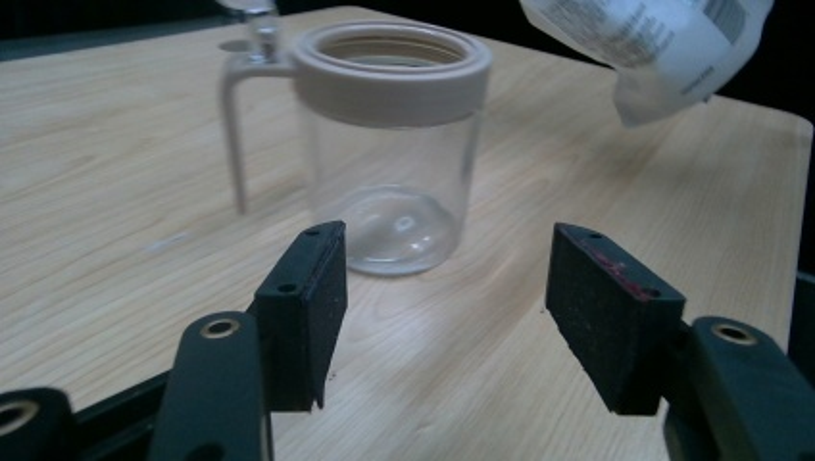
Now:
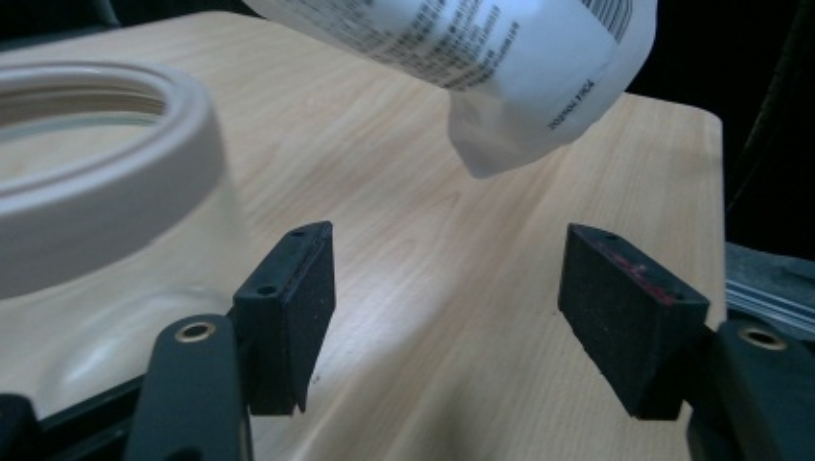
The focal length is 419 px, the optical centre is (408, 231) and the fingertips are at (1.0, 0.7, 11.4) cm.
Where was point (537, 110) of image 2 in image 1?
[676, 83]
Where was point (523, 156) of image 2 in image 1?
[659, 113]
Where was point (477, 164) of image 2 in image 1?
[628, 118]
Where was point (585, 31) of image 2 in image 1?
[712, 38]
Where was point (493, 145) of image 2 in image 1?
[640, 105]
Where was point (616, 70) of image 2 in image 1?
[728, 61]
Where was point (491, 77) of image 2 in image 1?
[653, 61]
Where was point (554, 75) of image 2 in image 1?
[690, 63]
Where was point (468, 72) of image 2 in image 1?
[641, 57]
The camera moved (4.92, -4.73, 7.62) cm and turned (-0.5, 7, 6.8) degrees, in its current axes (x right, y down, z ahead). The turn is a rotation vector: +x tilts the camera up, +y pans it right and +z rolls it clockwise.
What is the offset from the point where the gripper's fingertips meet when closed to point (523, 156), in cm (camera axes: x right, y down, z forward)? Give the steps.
In image 1: (659, 113)
Lens distortion: small
Without the rotation = (659, 113) rotated by (0.5, -7, -6.8) degrees = (580, 92)
Shift in y = 92 - 156 = -64 px
Pixels from centre = 92 - 231 = -139 px
Depth = (focal length * move down - pixels from centre * move ahead) / shift = (419 * (-4.73) - (-139) * 7.62) / (-64) = (-1981.87 - (-1059.18)) / (-64) = -922.69 / (-64) = 14.4 cm
Right of the camera = (x - centre x) * depth / focal length = (523 - 408) * 14.4 / 419 = 4.0 cm
Down from the camera = (y - centre y) * depth / focal length = (156 - 231) * 14.4 / 419 = -2.6 cm
Offset = (right, down, depth) - fingertips = (4.0, -2.6, 14.4) - (1.0, 0.7, 11.4) = (3.0, -3.3, 3.0) cm
Would the fingertips close on that exact spot? no
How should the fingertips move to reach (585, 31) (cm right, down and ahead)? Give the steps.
In image 1: (712, 38)
Lens distortion: small, but the parallax is too slight for a reliable depth
Depth by eye ≈ 12.8 cm
Right of the camera = (x - centre x) * depth / focal length = (585 - 408) * 12.8 / 419 = 5.4 cm
Down from the camera = (y - centre y) * depth / focal length = (31 - 231) * 12.8 / 419 = -6.1 cm
Offset = (right, down, depth) - fingertips = (5.4, -6.1, 12.8) - (1.0, 0.7, 11.4) = (4.4, -6.8, 1.4) cm
Would the fingertips close on that exact spot? no
